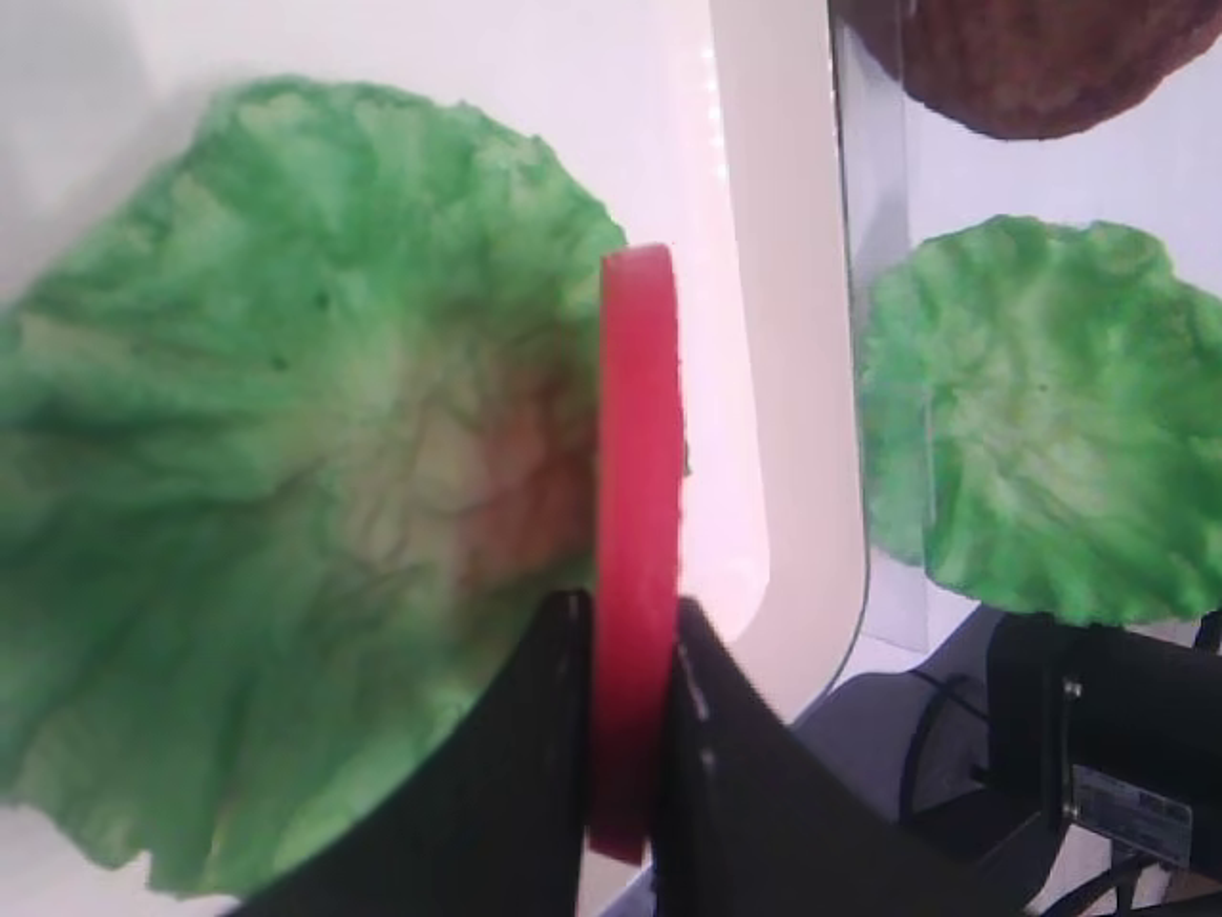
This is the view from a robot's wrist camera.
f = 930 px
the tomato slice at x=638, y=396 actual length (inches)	2.6
